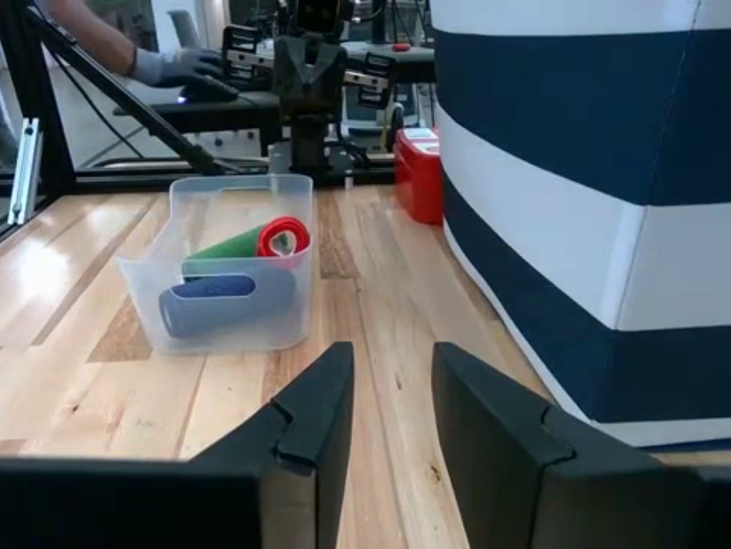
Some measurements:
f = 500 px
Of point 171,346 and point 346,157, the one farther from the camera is point 346,157.
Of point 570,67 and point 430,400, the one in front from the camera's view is point 570,67.
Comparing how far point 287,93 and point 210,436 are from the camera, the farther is point 287,93.
